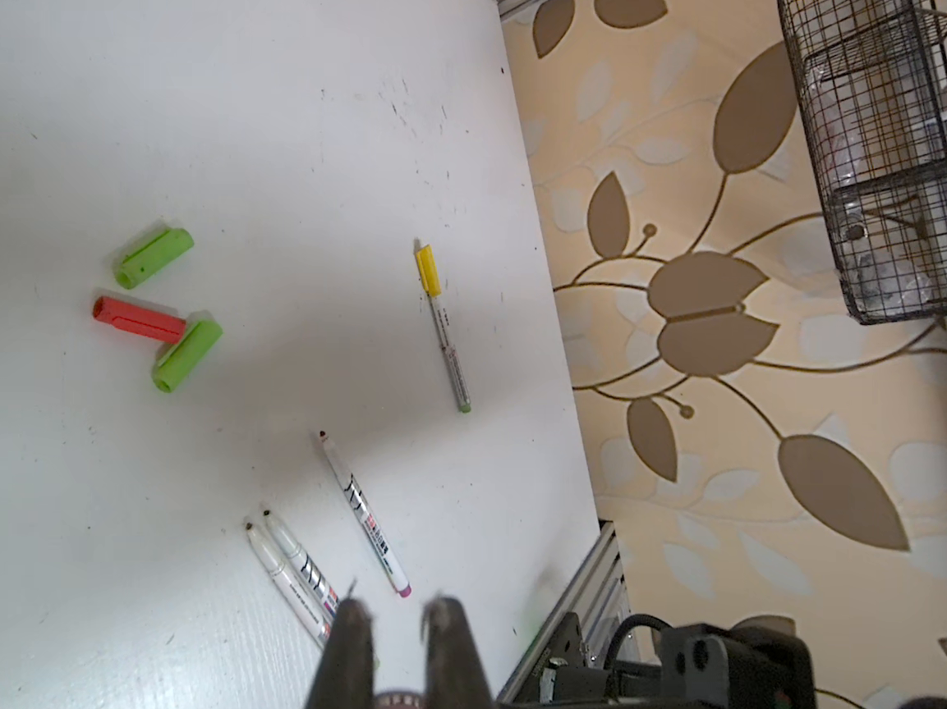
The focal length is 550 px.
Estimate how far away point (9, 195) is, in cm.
22.4
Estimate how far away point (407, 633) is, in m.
0.375
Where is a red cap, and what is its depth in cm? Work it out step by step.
Location: (136, 321)
Endpoints: (93, 307), (183, 333)
Span in pixels = sqrt((183 - 93)^2 + (333 - 307)^2) = 94 px
True span ≈ 4.1 cm
Distance from the camera = focal length * true span / span in pixels = 550 * 4.1 / 94 = 24.0 cm
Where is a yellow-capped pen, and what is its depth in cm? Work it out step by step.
Location: (421, 255)
Endpoints: (421, 247), (464, 412)
Span in pixels = sqrt((464 - 421)^2 + (412 - 247)^2) = 171 px
True span ≈ 13.8 cm
Distance from the camera = focal length * true span / span in pixels = 550 * 13.8 / 171 = 44.4 cm
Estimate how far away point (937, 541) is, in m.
0.577
